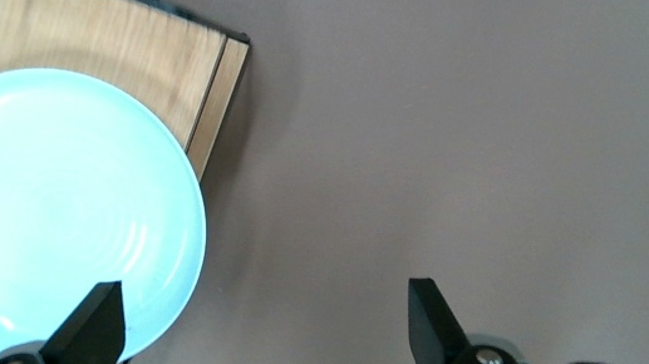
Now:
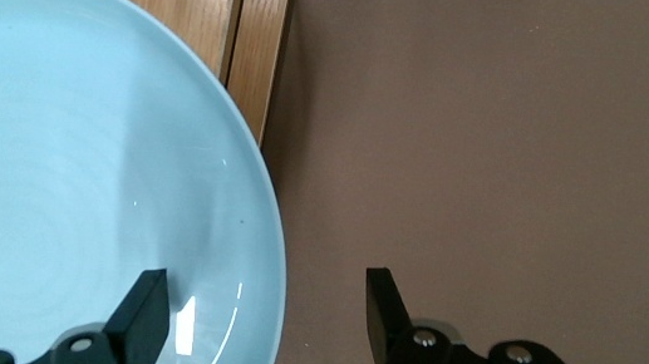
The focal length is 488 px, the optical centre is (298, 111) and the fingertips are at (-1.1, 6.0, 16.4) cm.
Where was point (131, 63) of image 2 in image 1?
[140, 132]
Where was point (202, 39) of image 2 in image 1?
[180, 123]
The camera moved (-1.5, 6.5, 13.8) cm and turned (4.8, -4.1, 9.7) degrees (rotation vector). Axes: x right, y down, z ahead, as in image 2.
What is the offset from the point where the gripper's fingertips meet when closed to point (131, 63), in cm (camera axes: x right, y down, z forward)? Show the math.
Match in image 1: (140, 132)
Lens distortion: small
Without the rotation = (140, 132) rotated by (-4.8, 4.1, -9.7) degrees = (185, 195)
Shift in y = 195 - 63 = 132 px
Pixels from centre = 195 - 111 = 84 px
Depth = (focal length * move down - pixels from centre * move ahead) / shift = (488 * 6.5 - 84 * 13.8) / 132 = (3172 - 1159.2) / 132 = 2012.8 / 132 = 15.2 cm
Right of the camera = (x - centre x) * depth / focal length = (131 - 298) * 15.2 / 488 = -5.2 cm
Down from the camera = (y - centre y) * depth / focal length = (63 - 111) * 15.2 / 488 = -1.5 cm
Offset = (right, down, depth) - fingertips = (-5.2, -1.5, 15.2) - (-1.1, 6.0, 16.4) = (-4.1, -7.5, -1.2) cm
Between the fingers? no
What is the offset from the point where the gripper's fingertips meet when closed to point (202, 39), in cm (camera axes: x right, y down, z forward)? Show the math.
Match in image 1: (180, 123)
Lens distortion: small
Without the rotation = (180, 123) rotated by (-4.8, 4.1, -9.7) degrees = (223, 180)
Shift in y = 180 - 39 = 141 px
Pixels from centre = 180 - 111 = 69 px
Depth = (focal length * move down - pixels from centre * move ahead) / shift = (488 * 6.5 - 69 * 13.8) / 141 = (3172 - 952.2) / 141 = 2219.8 / 141 = 15.7 cm
Right of the camera = (x - centre x) * depth / focal length = (202 - 298) * 15.7 / 488 = -3.1 cm
Down from the camera = (y - centre y) * depth / focal length = (39 - 111) * 15.7 / 488 = -2.3 cm
Offset = (right, down, depth) - fingertips = (-3.1, -2.3, 15.7) - (-1.1, 6.0, 16.4) = (-2.0, -8.3, -0.7) cm
Between the fingers? no
